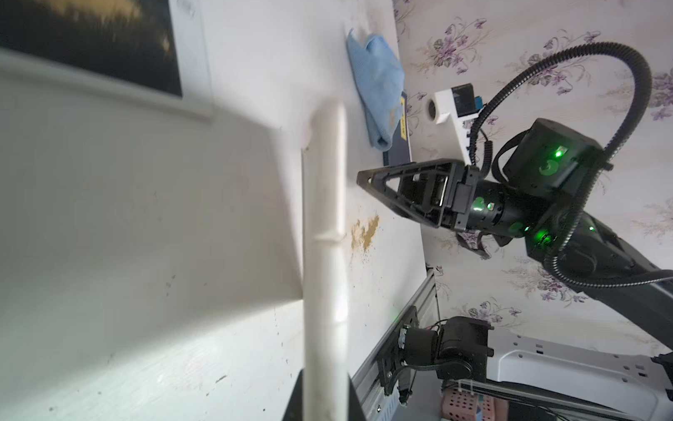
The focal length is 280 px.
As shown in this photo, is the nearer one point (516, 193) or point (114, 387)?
point (114, 387)

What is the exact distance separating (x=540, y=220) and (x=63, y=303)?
1.316 feet

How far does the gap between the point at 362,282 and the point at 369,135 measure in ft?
0.79

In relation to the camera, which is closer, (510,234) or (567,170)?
(567,170)

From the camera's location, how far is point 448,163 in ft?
0.96

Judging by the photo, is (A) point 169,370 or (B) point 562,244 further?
(B) point 562,244

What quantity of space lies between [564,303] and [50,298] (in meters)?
0.89

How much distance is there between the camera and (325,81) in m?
0.40

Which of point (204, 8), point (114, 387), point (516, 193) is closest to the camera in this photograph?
point (114, 387)

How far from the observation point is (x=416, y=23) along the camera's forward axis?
0.78m

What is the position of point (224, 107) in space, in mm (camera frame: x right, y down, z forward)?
(-97, -83, 242)

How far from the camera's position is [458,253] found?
0.78 metres

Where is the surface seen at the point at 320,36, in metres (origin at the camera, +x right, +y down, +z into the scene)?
(-0.023, -0.223, 0.396)

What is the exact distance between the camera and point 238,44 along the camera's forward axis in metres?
0.26

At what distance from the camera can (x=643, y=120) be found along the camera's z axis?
0.59 metres

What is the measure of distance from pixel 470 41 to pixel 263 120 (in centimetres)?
66.8

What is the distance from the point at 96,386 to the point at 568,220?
1.336 ft

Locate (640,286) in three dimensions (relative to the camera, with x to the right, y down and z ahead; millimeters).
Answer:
(309, 74, 296)

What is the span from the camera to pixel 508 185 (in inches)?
12.63

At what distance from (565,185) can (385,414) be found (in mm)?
399

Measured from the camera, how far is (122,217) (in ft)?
0.55

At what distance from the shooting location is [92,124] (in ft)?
0.53

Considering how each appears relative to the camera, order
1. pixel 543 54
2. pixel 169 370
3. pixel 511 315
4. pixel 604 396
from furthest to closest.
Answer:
1. pixel 511 315
2. pixel 543 54
3. pixel 604 396
4. pixel 169 370
